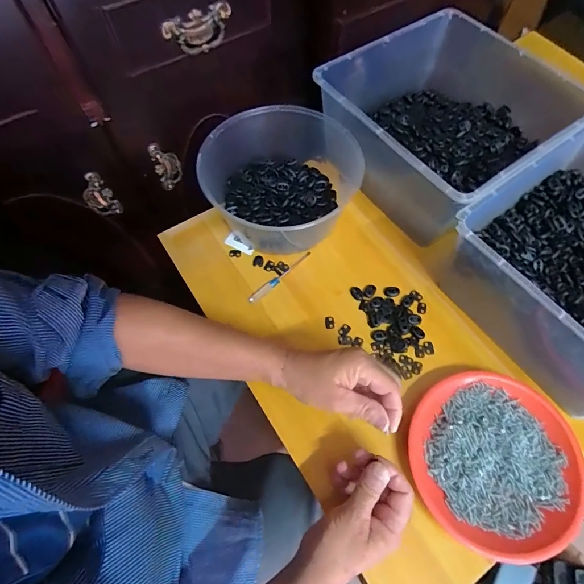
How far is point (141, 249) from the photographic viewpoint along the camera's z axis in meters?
0.647

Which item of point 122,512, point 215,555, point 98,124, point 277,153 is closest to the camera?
point 122,512

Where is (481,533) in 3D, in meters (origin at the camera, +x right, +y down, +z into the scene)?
(0.206, 0.261, 0.368)

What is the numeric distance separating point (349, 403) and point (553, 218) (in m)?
0.404

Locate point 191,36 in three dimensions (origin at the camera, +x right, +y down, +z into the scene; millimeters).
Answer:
(-122, -311, 447)

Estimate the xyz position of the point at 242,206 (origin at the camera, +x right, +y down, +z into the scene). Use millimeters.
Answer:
(-77, -134, 565)

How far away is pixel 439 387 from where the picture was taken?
0.432m

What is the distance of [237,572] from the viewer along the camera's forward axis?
44.3cm

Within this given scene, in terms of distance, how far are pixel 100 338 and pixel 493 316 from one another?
0.548 m

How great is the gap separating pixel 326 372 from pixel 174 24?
0.435 m

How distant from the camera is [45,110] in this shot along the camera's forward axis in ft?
1.425

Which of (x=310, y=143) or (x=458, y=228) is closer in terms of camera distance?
(x=458, y=228)

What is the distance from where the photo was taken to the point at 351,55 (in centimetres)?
54.5

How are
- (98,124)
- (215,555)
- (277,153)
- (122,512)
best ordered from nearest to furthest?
(122,512) < (215,555) < (98,124) < (277,153)

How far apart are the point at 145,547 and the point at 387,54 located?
760mm

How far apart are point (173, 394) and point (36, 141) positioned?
37.4 centimetres

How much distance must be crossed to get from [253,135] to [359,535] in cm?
54.0

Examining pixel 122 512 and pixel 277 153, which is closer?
pixel 122 512

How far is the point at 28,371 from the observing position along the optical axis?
330 millimetres

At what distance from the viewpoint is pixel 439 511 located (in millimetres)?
374

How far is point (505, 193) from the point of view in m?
0.441

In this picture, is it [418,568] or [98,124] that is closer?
[418,568]

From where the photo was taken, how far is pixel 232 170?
584 millimetres
